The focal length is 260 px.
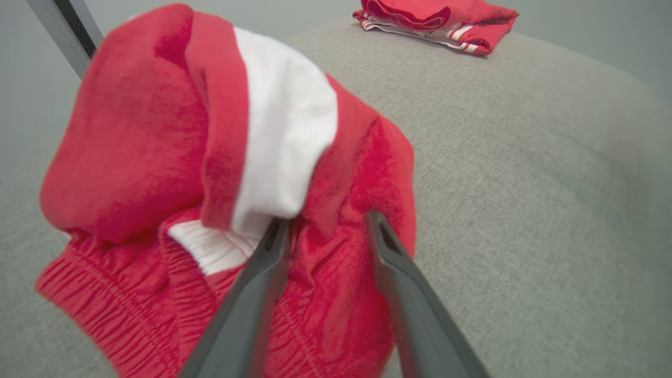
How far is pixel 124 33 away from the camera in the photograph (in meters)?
0.087

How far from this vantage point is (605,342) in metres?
0.112

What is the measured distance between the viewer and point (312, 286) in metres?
0.098

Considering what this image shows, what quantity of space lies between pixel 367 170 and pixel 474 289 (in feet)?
0.253

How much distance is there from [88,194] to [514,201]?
0.216 meters

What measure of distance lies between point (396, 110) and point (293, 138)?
0.478ft

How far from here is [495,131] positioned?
7.87 inches

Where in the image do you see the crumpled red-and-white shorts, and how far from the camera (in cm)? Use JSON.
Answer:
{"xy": [147, 130], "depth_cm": 9.1}

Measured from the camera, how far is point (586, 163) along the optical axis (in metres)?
0.192

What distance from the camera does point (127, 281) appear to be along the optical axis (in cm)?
10.6

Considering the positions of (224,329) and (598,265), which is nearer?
(224,329)

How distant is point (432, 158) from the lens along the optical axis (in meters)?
0.174

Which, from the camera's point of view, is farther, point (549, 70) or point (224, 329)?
point (549, 70)

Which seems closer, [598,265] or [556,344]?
[556,344]

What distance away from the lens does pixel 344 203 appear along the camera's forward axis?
10.6cm

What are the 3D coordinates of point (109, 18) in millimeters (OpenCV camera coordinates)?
(-377, -305, 404)

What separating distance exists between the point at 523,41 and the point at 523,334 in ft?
1.298

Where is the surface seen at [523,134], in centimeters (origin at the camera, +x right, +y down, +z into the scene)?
(15.1, -5.3, 20.2)
